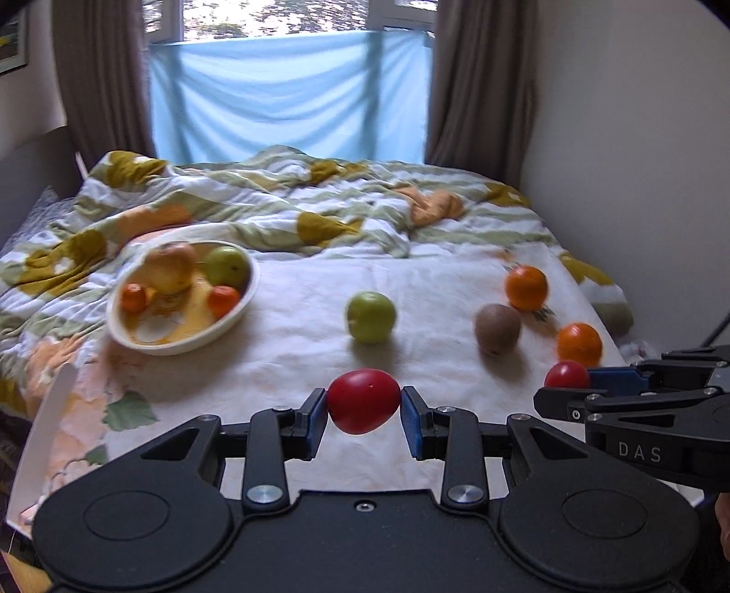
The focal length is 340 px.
Find the distance between the red tomato at pixel x=364, y=402 and the brown kiwi at pixel x=497, y=328. Give it in cm. Tell me briefly. Answer: Close to 23.3 centimeters.
So how far away from us is the brown kiwi at pixel x=497, y=328 in this picture in cm? Answer in a sentence. Answer: The depth is 32.4 centimeters.
what is distance of the cream bowl at pixel x=183, y=345 to the camera
Give it in cm. Tell me briefly. Answer: Close to 29.0 centimeters.
Need the closer of the red tomato at pixel x=364, y=402 and the green apple at pixel x=371, y=317 to the camera. Tell me briefly. Answer: Looks like the red tomato.
